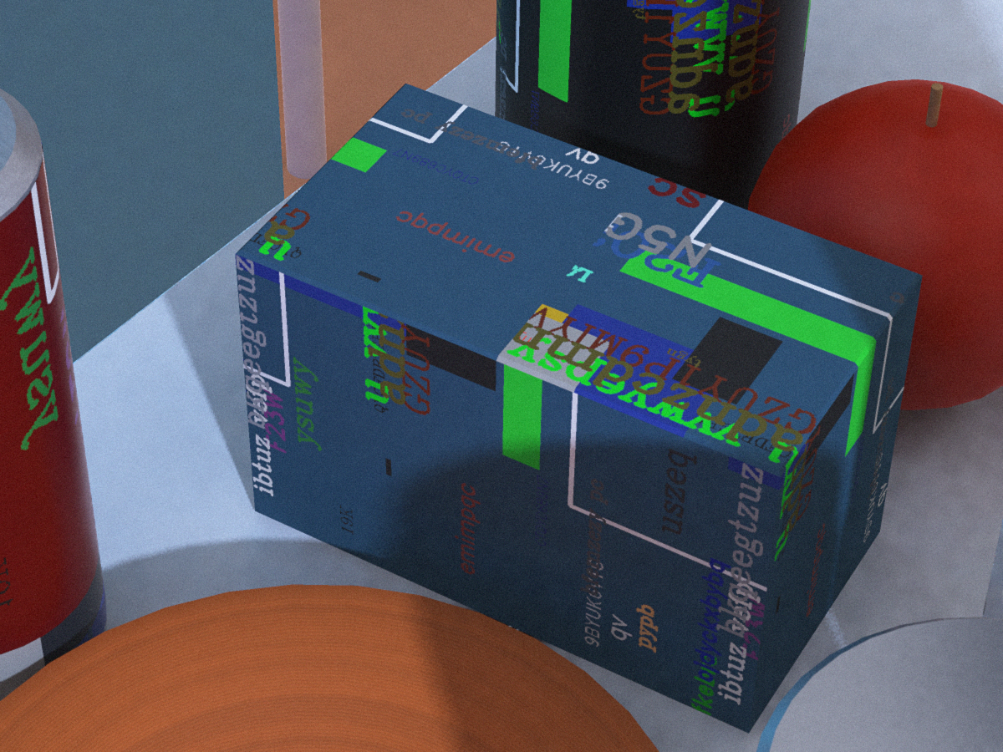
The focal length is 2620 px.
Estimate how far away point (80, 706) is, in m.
0.519
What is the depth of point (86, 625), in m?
0.536
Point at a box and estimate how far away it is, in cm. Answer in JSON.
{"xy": [574, 396], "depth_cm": 50.0}
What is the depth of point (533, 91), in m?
0.608
